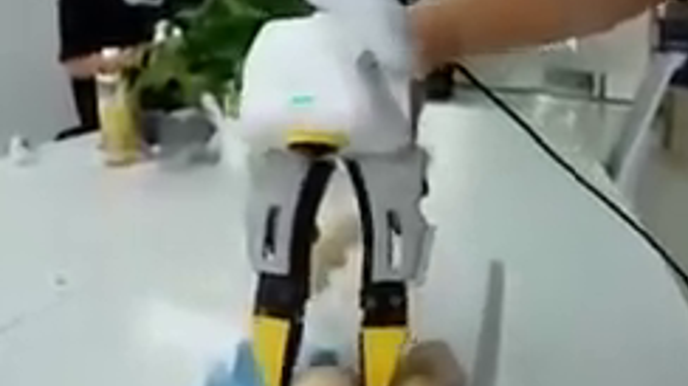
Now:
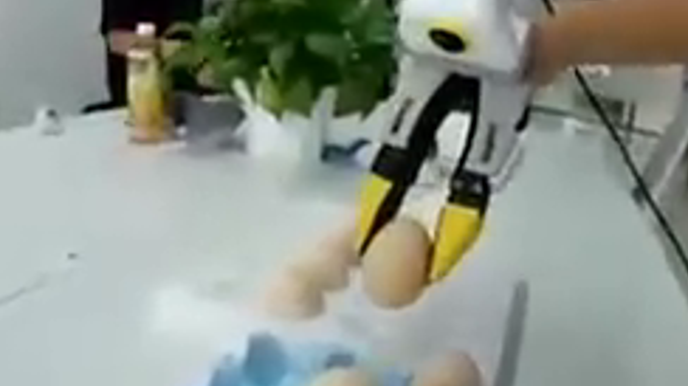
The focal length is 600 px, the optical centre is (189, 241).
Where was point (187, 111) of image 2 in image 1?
[158, 129]
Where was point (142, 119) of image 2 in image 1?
[115, 142]
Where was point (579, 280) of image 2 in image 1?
[555, 258]
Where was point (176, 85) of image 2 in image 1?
[145, 105]
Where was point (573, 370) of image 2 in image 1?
[554, 346]
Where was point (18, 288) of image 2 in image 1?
[12, 319]
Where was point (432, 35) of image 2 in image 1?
moved
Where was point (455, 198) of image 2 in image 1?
moved
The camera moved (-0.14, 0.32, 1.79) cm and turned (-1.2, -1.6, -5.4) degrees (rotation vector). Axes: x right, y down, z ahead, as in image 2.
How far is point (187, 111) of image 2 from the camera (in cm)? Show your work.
In image 1: (158, 129)
Lens distortion: small
With the camera's turn undone = (158, 129) rotated by (1.2, 1.6, 5.4) degrees = (186, 114)
Shift in y = 114 - 111 = 3 px, too small to triangulate
Depth ≈ 103.6 cm
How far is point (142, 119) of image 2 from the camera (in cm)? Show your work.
In image 1: (115, 142)
Lens distortion: small
With the camera's turn undone = (115, 142) rotated by (1.2, 1.6, 5.4) degrees = (142, 124)
Shift in y = 124 - 119 = 5 px, too small to triangulate
Depth ≈ 103.2 cm
